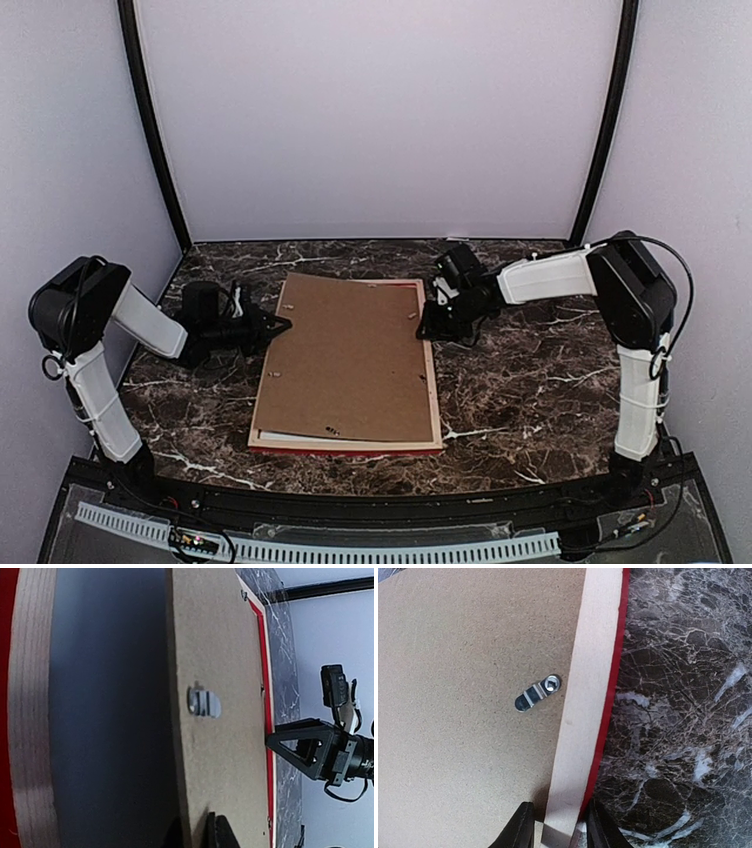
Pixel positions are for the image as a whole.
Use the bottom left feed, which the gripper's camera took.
> Check the wrist cam and decide if the hand goes up or down to aim at the frame rail located at (30,681).
Up.
> Relative to the gripper, is the frame rail located at (30,681) on the left? True or false?
True.
> Where along the depth axis is the frame rail located at (30,681), counting from the camera? [m]
~0.091 meters.
